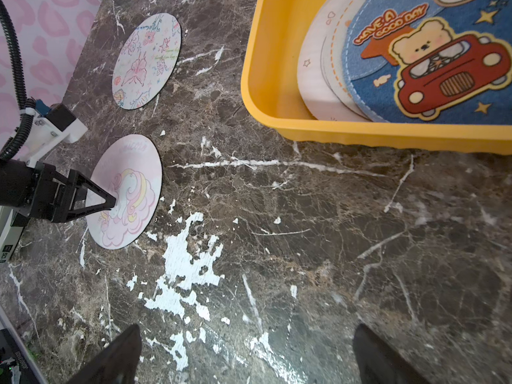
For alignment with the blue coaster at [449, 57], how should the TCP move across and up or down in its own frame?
right: 165 mm and up: 97 mm
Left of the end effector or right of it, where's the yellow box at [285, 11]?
right
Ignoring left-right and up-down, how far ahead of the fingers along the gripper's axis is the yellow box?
255 mm
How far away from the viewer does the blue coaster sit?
183 mm
